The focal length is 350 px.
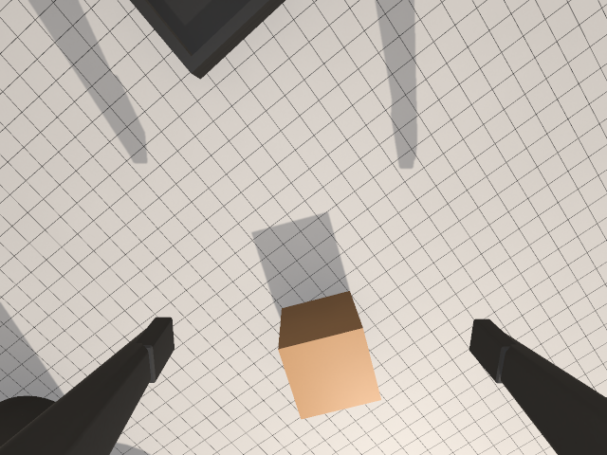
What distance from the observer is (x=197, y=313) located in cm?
16.2

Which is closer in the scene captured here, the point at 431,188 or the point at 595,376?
the point at 431,188

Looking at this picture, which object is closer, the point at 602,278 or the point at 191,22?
the point at 191,22

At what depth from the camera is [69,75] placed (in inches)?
5.35

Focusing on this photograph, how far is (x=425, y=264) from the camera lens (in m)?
0.158

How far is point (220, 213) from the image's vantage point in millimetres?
150

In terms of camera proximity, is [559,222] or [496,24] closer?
[496,24]

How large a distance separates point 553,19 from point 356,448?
0.700 ft

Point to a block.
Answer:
[326,355]

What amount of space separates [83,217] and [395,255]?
0.137 m

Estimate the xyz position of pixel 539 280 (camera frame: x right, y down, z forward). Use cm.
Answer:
(10.9, 2.4, 16.1)

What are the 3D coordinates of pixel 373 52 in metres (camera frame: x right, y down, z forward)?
(0.027, -0.068, 0.136)

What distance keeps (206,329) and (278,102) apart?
10.7cm

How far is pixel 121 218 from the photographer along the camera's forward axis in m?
0.150

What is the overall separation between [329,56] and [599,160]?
4.82 inches

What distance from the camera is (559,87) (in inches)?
5.54

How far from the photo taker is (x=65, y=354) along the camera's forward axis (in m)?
0.166

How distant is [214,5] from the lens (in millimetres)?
128
